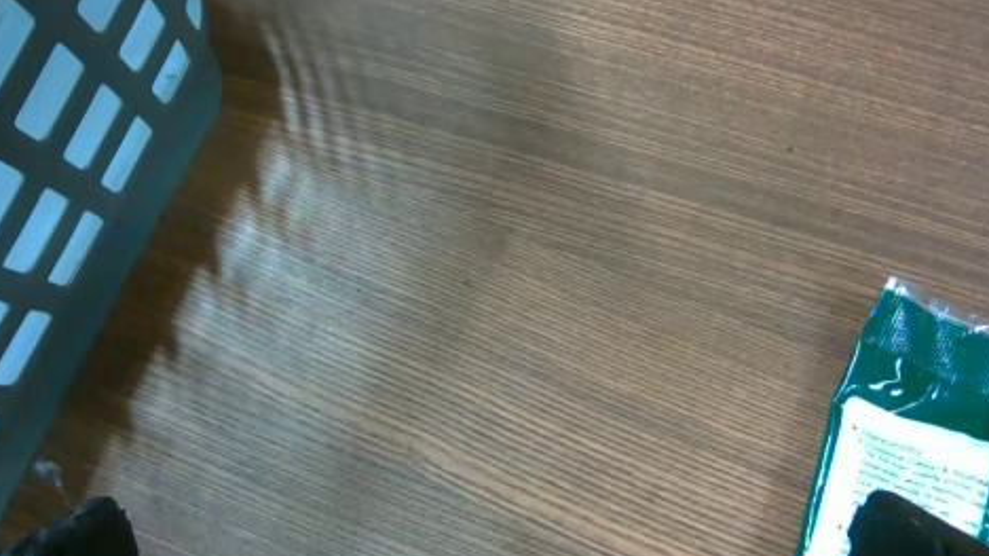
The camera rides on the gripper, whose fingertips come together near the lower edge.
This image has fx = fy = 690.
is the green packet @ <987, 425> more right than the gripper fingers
Yes.
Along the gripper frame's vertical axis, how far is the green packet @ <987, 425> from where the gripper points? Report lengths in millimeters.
Down by 72 millimeters.
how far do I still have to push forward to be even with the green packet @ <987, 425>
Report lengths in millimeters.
121 millimeters.
